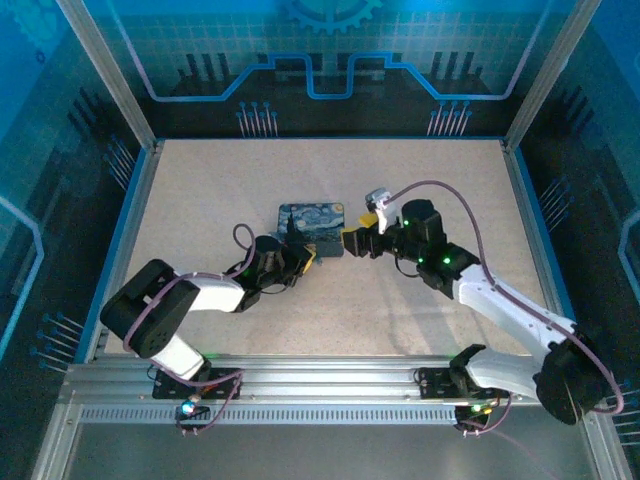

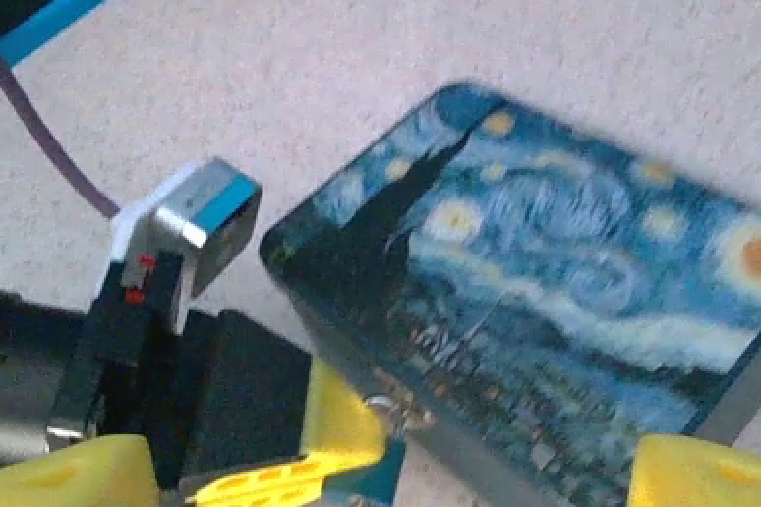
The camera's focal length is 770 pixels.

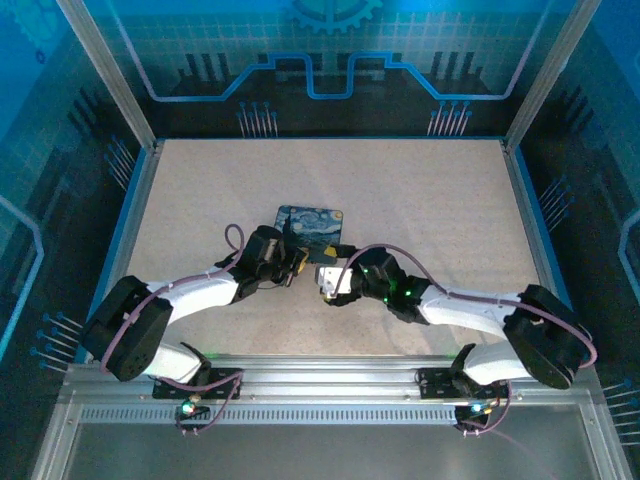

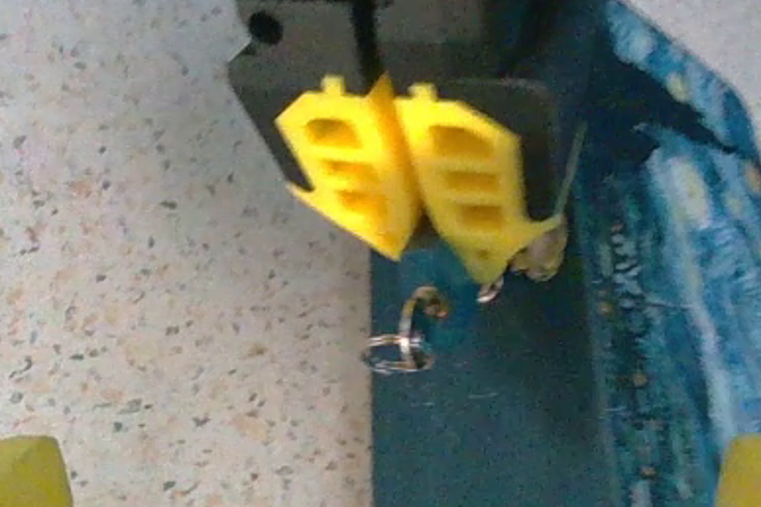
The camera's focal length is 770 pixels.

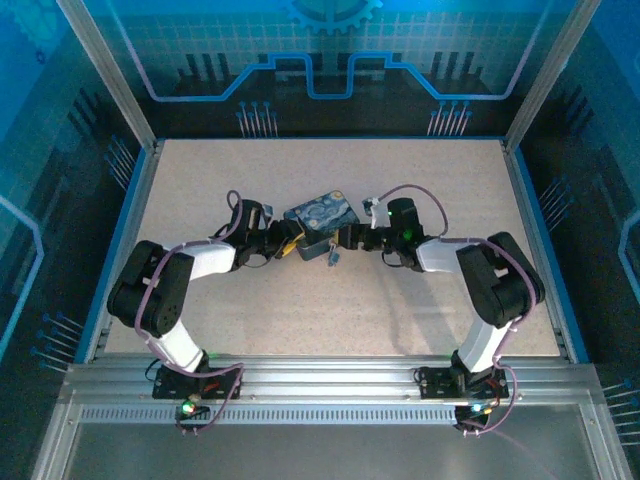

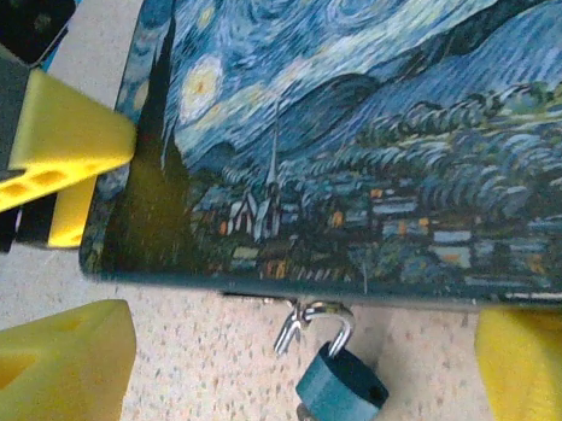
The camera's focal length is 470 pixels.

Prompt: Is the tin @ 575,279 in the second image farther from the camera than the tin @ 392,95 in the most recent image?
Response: yes

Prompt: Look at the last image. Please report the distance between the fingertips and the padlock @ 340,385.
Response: 5.9 cm

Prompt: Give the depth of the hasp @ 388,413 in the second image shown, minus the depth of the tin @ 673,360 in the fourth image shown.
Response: 9.2 cm

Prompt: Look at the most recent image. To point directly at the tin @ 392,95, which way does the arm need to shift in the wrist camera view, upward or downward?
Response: up

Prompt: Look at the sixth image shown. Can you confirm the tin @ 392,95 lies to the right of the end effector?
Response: yes

